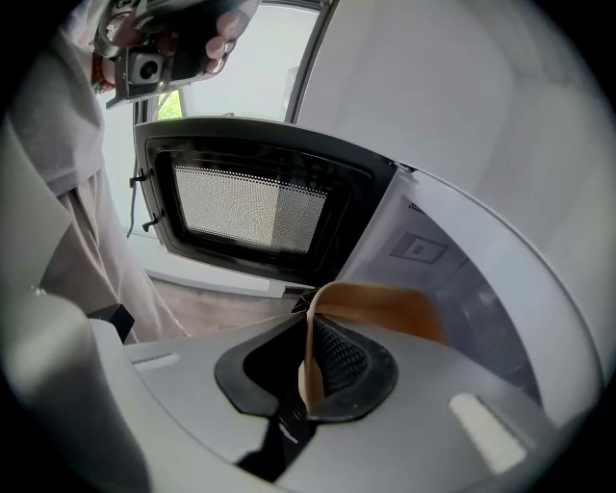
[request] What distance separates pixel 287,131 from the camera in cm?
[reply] 11.3 cm
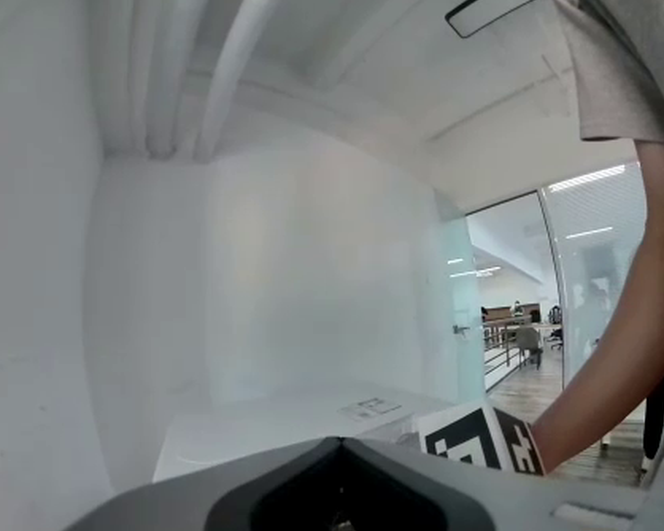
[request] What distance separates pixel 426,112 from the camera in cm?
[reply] 203.8 cm
